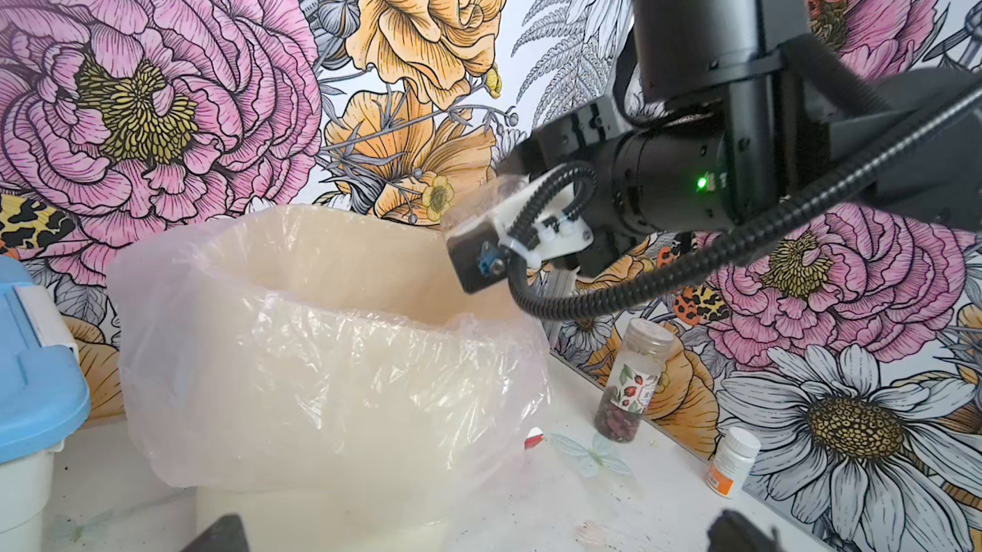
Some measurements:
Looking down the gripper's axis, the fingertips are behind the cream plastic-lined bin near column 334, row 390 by 130 mm.
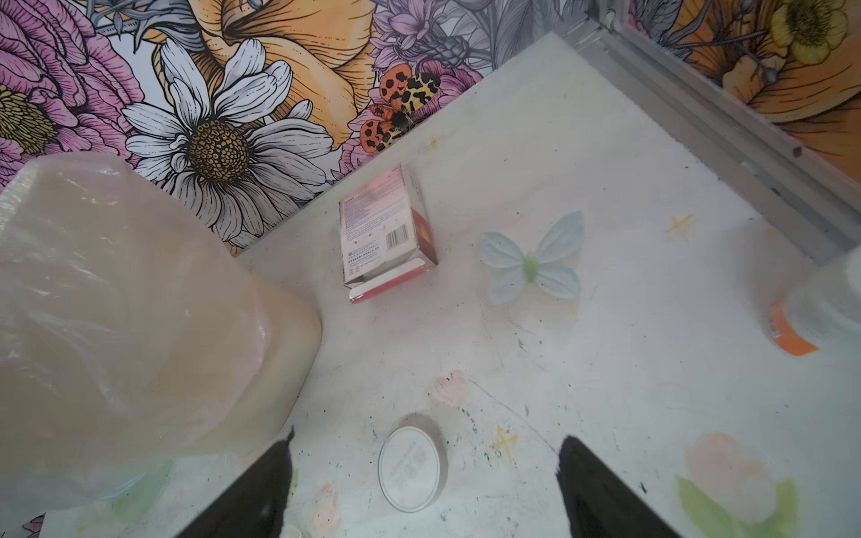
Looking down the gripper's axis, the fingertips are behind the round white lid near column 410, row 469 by 110 mm.
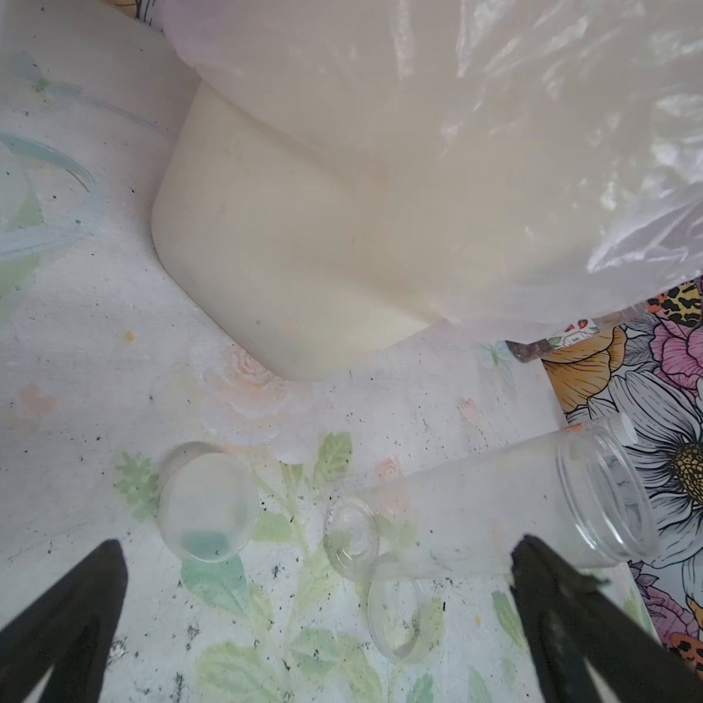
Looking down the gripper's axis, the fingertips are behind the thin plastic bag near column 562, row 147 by 64 mm.
